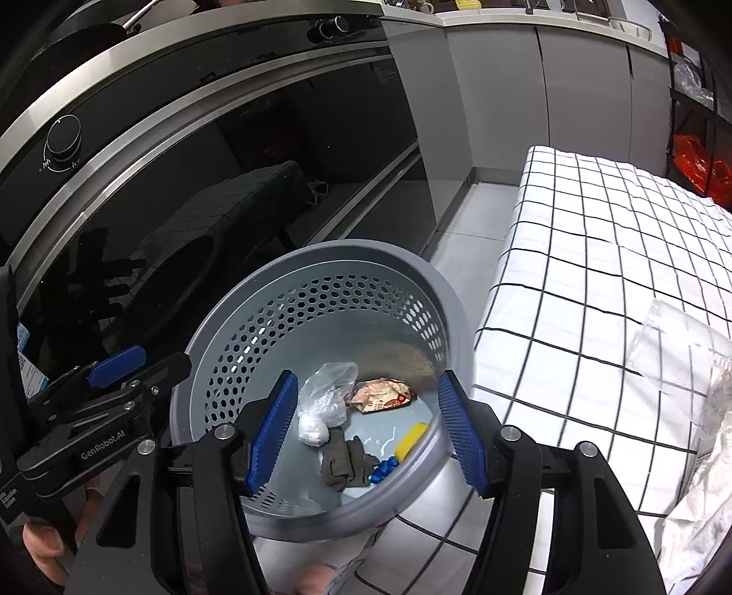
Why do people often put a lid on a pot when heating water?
A lid traps heat and steam, so the water boils sooner.

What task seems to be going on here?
Handling a basket of small items

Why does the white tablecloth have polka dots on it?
The tablecloth has a pattern of dark crossing lines, not polka dots.

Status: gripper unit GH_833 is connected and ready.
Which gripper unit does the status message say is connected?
GH_833

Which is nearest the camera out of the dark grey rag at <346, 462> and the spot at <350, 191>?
dark grey rag at <346, 462>

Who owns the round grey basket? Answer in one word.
Unknown

